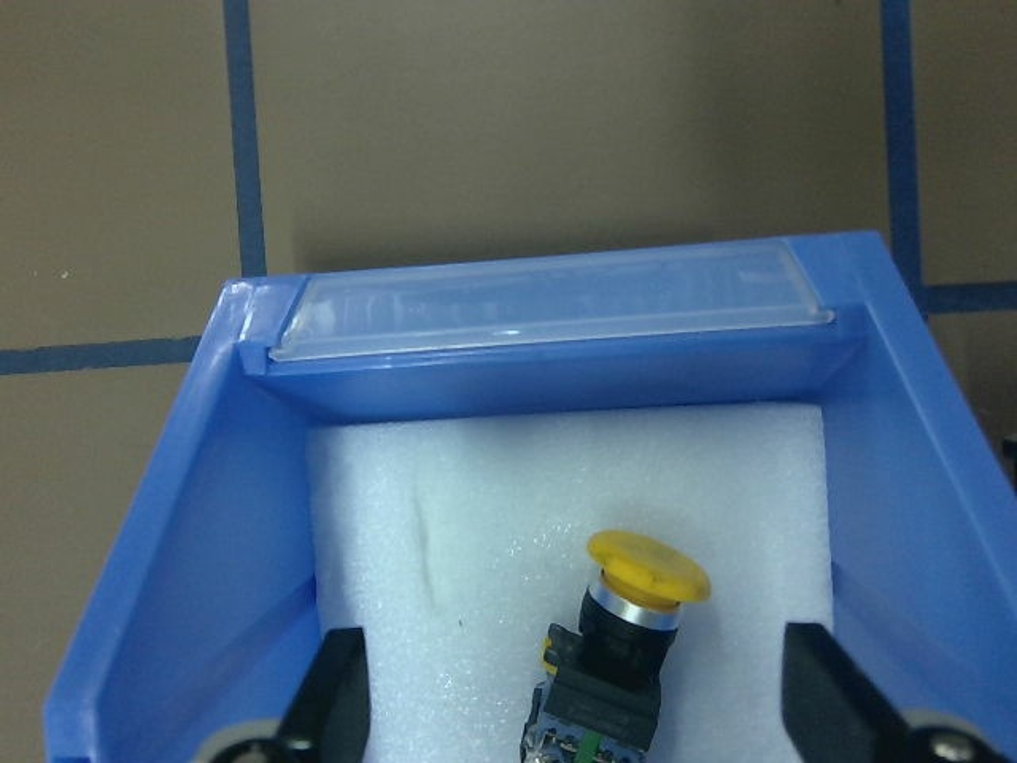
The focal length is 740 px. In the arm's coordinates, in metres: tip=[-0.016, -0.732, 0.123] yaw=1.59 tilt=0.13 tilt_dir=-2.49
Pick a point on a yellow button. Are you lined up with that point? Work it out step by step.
Yellow button: at (647, 573)
Spot straight below the gripper: (571, 553)
Error right in the picture ≈ 0.022 m
Error up in the picture ≈ 0.003 m
Picture right, in the arm's axes = (cos(yaw), sin(yaw)) = (cos(1.59), sin(1.59)) = (-0.019, 1.000)
Picture up, in the arm's axes = (-sin(yaw), cos(yaw)) = (-1.000, -0.019)
Move = error right × picture right + error up × picture up = 0.022 × (-0.019, 1.000) + 0.003 × (-1.000, -0.019) = (-0.003, 0.022) m
Target = tip + move = (-0.016, -0.732) + (-0.003, 0.022) = (-0.019, -0.710) m
Length of the move = √((-0.003)² + 0.022²) = 0.022 m
Lined up (within 0.02 m)? 0.022 ≥ 0.02, so no
